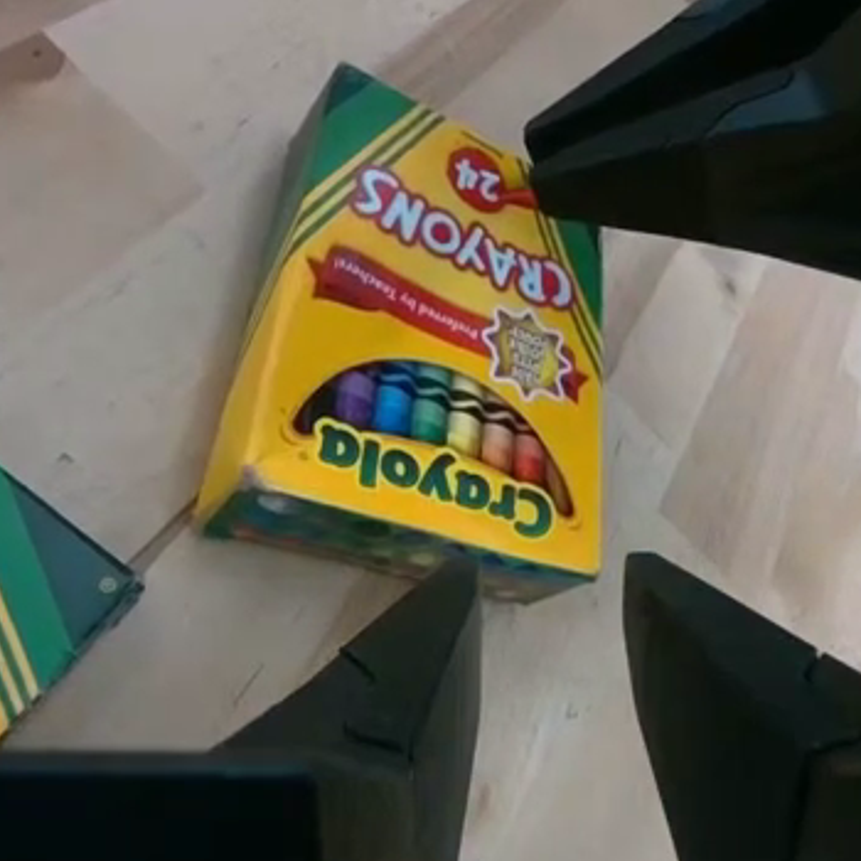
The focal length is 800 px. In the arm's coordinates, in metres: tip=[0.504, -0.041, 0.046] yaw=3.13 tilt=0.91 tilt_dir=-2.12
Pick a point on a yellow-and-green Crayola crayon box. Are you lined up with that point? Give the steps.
Yellow-and-green Crayola crayon box: at (407, 451)
Going straight down, the gripper lands at: (370, 640)
Error right in the image: about -0.006 m, after correcting for the viewing angle (in raw pixels, the point is right of the landing spot)
Error up in the image: about 0.030 m
Image right, in the arm's axes = (cos(yaw), sin(yaw)) = (cos(3.13), sin(3.13)) = (-1.000, 0.012)
Image up, in the arm's axes = (-sin(yaw), cos(yaw)) = (-0.012, -1.000)
Move = error right * image right + error up * image up = -0.006 * (-1.000, 0.012) + 0.030 * (-0.012, -1.000) = (0.006, -0.030) m
New position = tip + move = (0.504, -0.041) + (0.006, -0.030) = (0.510, -0.071) m
Length of the move = sqrt(0.006^2 + (-0.030)^2) = 0.031 m
Lined up (within 0.02 m)? 0.031 >= 0.02, so no
